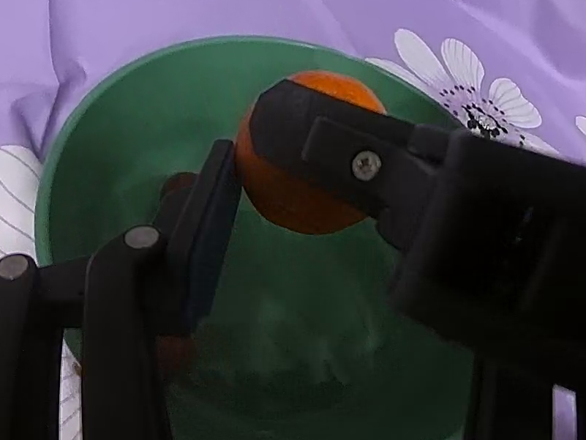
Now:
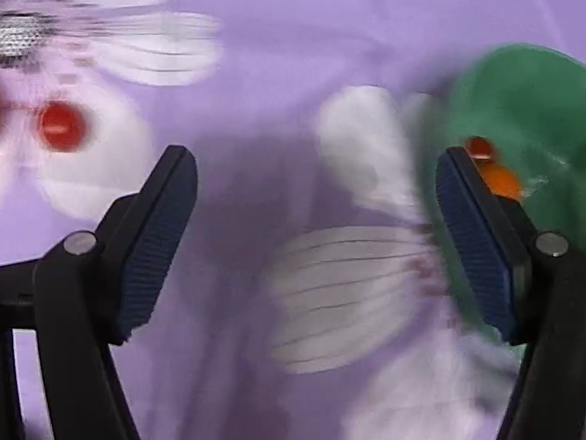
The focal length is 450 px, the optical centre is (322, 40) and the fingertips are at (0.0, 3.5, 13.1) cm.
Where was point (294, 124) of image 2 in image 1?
out of view
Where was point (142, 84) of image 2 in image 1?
out of view
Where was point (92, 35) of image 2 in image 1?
out of view
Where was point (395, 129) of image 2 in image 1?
[25, 192]
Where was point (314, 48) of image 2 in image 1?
out of view
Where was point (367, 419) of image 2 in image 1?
out of view
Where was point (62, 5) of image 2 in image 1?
out of view
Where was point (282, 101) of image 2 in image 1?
out of view
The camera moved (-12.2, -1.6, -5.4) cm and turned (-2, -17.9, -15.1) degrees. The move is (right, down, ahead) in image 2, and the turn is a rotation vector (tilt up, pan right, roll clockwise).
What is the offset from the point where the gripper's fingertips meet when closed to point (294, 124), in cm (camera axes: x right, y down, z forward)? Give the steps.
Same point in image 1: out of view, so can't triangulate
Depth ~ 24.6 cm
Right of the camera = (x - centre x) * depth / focal length = (294 - 322) * 24.6 / 450 = -1.5 cm
Down from the camera = (y - centre y) * depth / focal length = (124 - 40) * 24.6 / 450 = 4.6 cm
From the fingertips = (right, down, depth) - fingertips = (-1.5, 4.6, 24.6) - (0.0, 3.5, 13.1) = (-1.5, 1.1, 11.5) cm
If I closed now, would that point be between the fingertips? no
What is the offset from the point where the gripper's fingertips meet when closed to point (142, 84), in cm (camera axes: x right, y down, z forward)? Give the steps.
Same point in image 1: out of view, so can't triangulate
Depth ~ 22.7 cm
Right of the camera ~ -9.7 cm
Down from the camera ~ 2.3 cm
From the fingertips = (right, down, depth) - fingertips = (-9.7, 2.3, 22.7) - (0.0, 3.5, 13.1) = (-9.7, -1.2, 9.6) cm
If I closed now, would that point be between the fingertips? no
